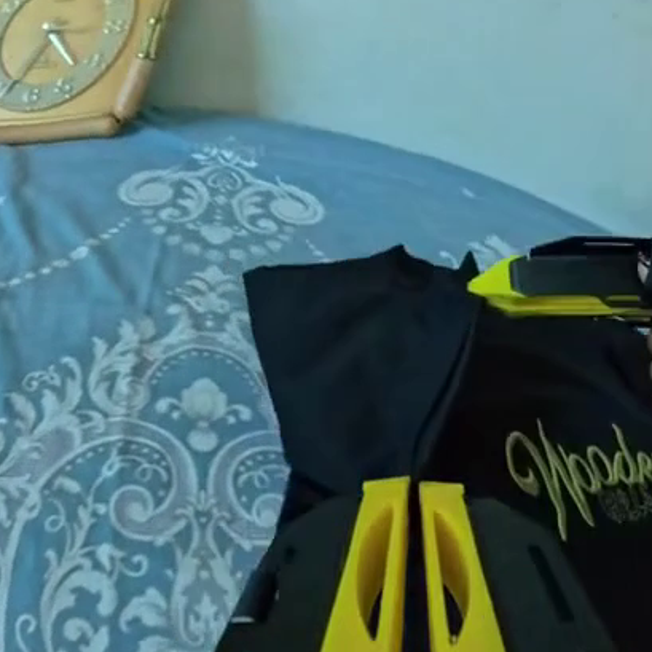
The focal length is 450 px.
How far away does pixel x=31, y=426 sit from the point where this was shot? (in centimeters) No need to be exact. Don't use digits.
thirty-six centimetres
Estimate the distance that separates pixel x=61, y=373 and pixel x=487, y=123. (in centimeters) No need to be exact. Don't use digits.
one hundred eleven centimetres
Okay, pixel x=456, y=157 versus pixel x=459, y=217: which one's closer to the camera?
pixel x=459, y=217
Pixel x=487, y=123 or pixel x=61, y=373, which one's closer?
pixel x=61, y=373
